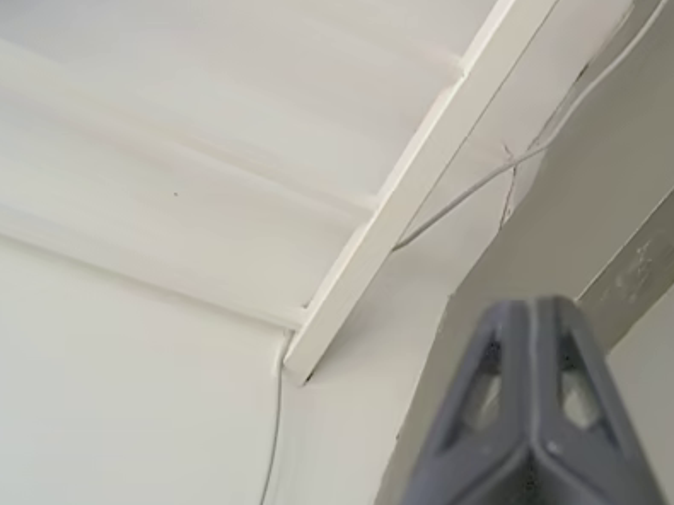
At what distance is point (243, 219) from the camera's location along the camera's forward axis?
107.4cm

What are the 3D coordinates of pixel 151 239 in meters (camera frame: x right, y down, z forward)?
(-0.211, -0.015, 1.040)

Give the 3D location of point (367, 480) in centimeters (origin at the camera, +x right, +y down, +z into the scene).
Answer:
(4.4, 30.0, 111.3)

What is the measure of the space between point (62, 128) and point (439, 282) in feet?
1.633

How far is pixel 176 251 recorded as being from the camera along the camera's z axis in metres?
1.049

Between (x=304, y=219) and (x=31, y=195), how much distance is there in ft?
1.010

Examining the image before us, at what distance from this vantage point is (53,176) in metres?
1.014

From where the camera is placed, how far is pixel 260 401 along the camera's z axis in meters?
1.074

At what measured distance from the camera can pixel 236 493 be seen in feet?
3.488

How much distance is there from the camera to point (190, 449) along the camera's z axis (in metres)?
1.050

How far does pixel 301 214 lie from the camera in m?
1.093

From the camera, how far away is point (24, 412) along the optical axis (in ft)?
3.289

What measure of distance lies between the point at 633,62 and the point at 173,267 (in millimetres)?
576

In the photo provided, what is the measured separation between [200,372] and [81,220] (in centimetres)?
22.2

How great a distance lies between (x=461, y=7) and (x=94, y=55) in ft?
1.442

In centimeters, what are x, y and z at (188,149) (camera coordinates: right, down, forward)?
(-16.8, -12.2, 103.7)

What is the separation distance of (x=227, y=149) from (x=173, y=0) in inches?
7.09

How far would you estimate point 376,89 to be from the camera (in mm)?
1074
